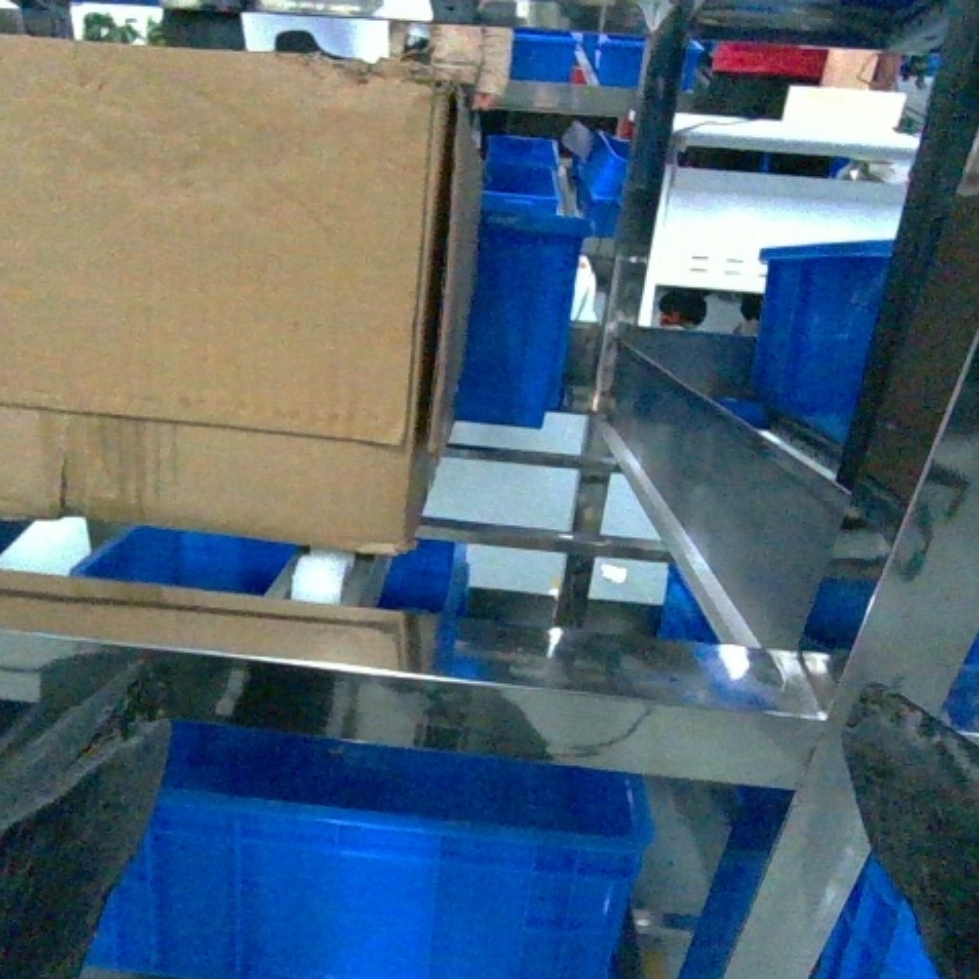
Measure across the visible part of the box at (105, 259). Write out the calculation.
Physical size ≈ 19.3 cm
Edges: (82, 516), (125, 45)
Apparent size = √((125 − 82)² + (516 − 45)²) = 473 px
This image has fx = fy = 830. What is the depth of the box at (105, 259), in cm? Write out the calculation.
Depth = focal length × physical size / apparent size = 830 × 19.3 / 473 = 33.9 cm
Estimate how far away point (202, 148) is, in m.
0.315
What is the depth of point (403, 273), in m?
0.322
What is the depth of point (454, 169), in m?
0.333
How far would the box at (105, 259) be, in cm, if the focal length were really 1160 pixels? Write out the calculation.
Depth = focal length × physical size / apparent size = 1160 × 19.3 / 473 = 47.3 cm
